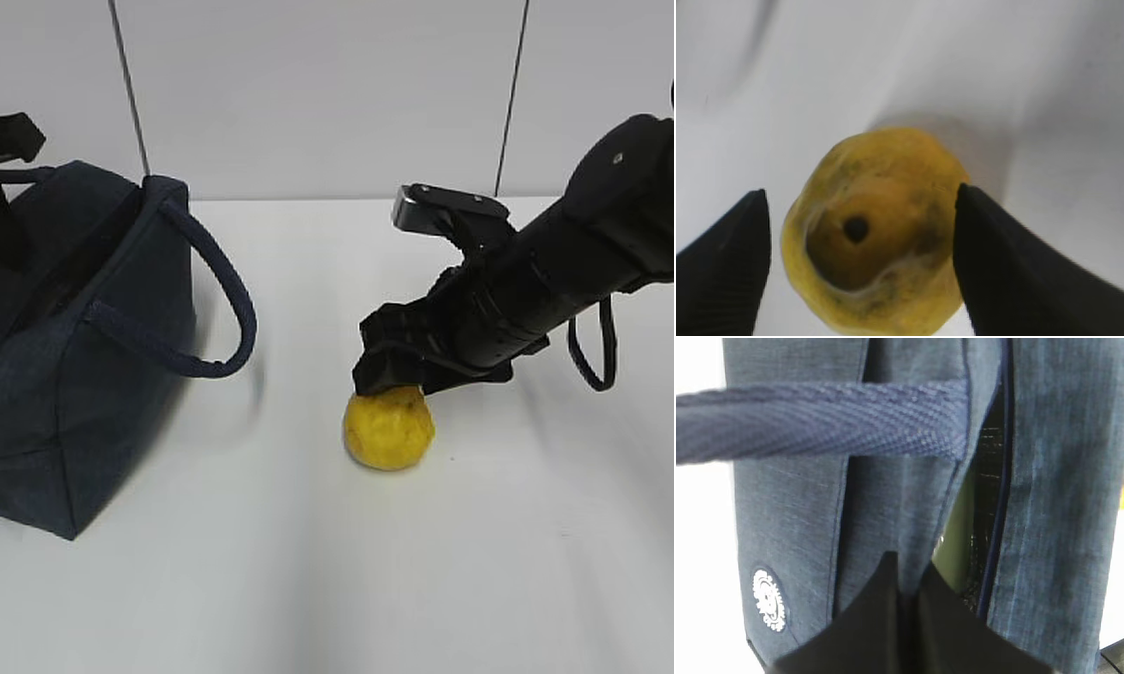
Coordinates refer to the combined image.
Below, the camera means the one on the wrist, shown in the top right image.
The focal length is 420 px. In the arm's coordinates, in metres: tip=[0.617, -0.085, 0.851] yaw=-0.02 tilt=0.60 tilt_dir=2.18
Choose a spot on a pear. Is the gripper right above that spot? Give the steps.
Pear: at (874, 240)
Where the gripper would land: (860, 217)
Gap right in the image ~ 0.012 m
Gap up in the image ~ -0.002 m
Image right, in the arm's axes = (cos(yaw), sin(yaw)) = (cos(-0.02), sin(-0.02)) = (1.000, -0.020)
Image up, in the arm's axes = (-sin(yaw), cos(yaw)) = (0.020, 1.000)
Move = gap right * image right + gap up * image up = 0.012 * (1.000, -0.020) + (-0.002) * (0.020, 1.000) = (0.012, -0.002) m
New position = tip + move = (0.617, -0.085) + (0.012, -0.002) = (0.629, -0.087) m
Distance to move = sqrt(0.012**2 + (-0.002)**2) = 0.012 m
Lined up (within 0.02 m)? 0.012 < 0.02, so yes
